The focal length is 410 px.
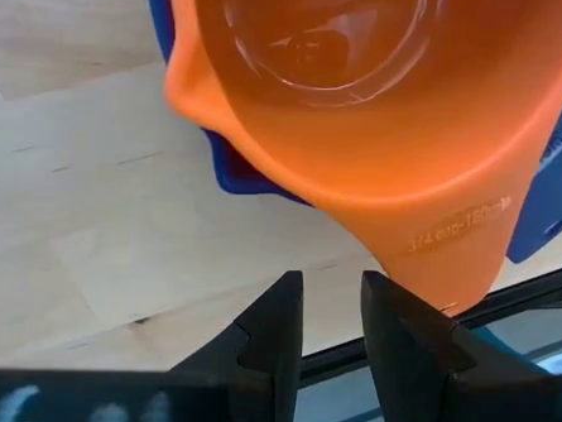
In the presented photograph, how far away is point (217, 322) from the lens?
172 millimetres

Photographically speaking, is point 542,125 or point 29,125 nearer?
point 542,125

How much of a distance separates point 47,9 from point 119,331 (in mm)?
115

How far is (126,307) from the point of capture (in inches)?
6.27

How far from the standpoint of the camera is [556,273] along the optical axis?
0.198 m

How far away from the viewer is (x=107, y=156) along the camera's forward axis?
12.9 centimetres

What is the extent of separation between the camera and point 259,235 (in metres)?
0.154

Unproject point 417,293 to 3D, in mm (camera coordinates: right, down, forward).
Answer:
(37, 22, 107)

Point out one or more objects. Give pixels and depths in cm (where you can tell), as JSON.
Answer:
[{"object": "dark blue cup", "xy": [550, 192]}, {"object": "orange cup", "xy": [385, 104], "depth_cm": 11.6}]

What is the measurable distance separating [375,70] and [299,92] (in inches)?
0.95

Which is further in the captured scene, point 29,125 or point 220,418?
point 29,125

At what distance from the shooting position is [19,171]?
0.126 meters

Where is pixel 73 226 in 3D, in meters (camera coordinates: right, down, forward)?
(-0.069, 0.005, 0.138)

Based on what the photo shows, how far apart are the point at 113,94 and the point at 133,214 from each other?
1.58 inches

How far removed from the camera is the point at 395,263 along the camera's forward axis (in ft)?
0.316

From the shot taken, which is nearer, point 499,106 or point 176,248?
point 499,106

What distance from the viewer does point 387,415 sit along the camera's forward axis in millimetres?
83
